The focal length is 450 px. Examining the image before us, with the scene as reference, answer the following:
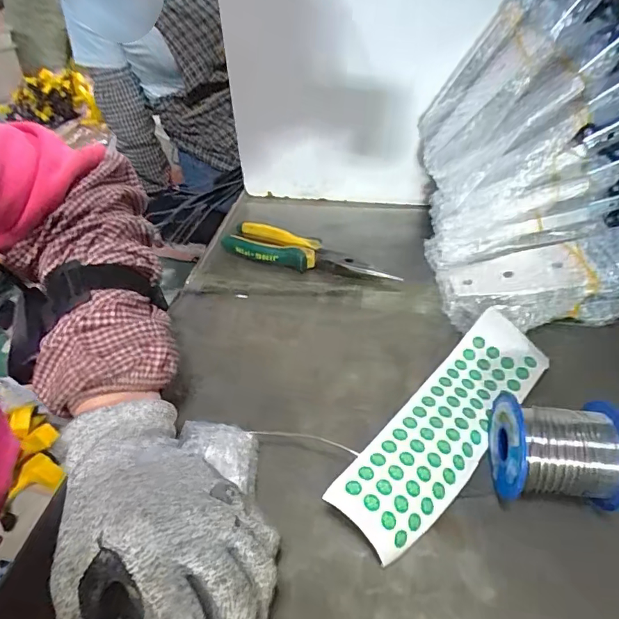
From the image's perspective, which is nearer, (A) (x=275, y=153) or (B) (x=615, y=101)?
(B) (x=615, y=101)

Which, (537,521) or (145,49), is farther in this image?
(145,49)

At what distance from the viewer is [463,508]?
283 millimetres

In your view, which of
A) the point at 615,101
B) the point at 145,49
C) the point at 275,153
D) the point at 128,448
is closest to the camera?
the point at 128,448

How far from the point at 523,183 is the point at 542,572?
29.7 cm

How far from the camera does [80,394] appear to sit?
272 mm

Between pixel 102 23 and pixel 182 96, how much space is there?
201mm

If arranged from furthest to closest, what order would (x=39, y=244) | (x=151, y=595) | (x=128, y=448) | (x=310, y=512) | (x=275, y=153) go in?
(x=275, y=153) → (x=39, y=244) → (x=310, y=512) → (x=128, y=448) → (x=151, y=595)

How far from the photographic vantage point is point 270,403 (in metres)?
0.35

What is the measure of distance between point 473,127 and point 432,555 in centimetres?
33.0

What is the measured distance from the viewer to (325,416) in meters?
0.34

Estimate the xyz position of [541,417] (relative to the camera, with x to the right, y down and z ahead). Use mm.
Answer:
(140, 65, 273)

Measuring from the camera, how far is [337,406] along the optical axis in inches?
13.62

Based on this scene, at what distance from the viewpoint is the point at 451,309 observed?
1.341 feet

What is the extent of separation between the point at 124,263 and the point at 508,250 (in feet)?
1.10

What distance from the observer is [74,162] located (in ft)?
1.08

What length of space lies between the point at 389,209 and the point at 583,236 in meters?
0.23

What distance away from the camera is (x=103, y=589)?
0.21 meters

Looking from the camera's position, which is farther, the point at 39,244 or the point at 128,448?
the point at 39,244

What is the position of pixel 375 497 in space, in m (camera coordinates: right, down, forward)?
(0.038, 0.109, 0.262)

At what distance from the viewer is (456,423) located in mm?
312

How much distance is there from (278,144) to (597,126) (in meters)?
0.35

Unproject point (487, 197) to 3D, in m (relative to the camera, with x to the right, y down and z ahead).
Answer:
(0.159, -0.100, 0.406)
